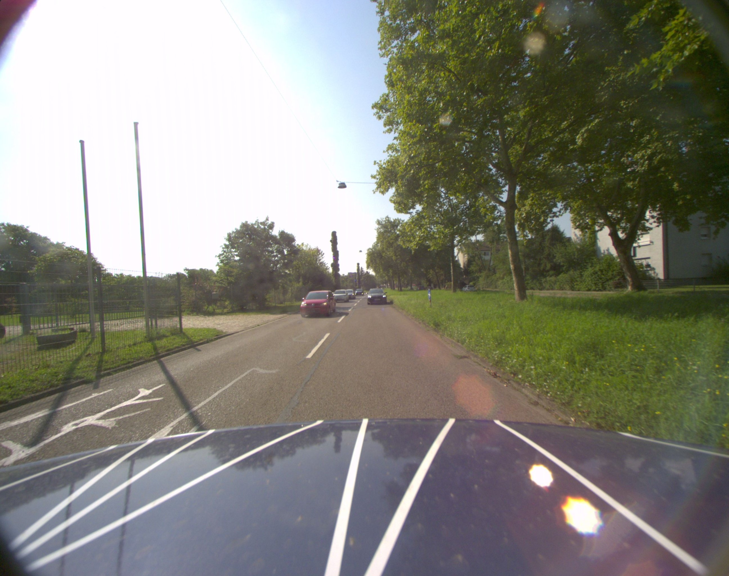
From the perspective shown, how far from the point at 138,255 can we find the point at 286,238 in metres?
17.5

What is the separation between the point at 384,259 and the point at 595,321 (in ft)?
176

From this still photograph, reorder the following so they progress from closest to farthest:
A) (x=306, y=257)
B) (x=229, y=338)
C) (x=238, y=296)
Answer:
(x=229, y=338) → (x=238, y=296) → (x=306, y=257)

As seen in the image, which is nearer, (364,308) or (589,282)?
(364,308)

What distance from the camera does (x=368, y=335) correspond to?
29.5ft

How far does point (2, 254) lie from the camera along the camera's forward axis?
42.5 meters

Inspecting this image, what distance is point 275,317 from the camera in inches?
614

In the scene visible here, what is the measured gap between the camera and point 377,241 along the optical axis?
58.8m

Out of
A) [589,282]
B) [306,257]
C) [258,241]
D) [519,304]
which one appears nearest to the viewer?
[519,304]

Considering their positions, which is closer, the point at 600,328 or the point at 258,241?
the point at 600,328

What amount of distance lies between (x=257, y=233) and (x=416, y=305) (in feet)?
52.4

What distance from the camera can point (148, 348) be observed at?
6966mm

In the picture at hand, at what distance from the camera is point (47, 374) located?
4953 mm

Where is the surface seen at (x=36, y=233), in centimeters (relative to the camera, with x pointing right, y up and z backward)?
(-5992, 1037, -4655)

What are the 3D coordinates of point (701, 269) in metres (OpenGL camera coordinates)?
(34.77, 2.21, -26.50)

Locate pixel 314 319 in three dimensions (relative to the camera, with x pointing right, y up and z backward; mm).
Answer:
(-2818, -1571, -13936)

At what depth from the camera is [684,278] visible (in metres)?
26.7

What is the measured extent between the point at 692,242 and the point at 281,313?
41.1 meters

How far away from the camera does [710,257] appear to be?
1041 inches

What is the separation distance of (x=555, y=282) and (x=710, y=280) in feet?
42.6

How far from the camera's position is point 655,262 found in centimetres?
2736

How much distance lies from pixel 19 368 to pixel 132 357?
7.78ft

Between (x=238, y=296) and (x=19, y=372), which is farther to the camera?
(x=238, y=296)
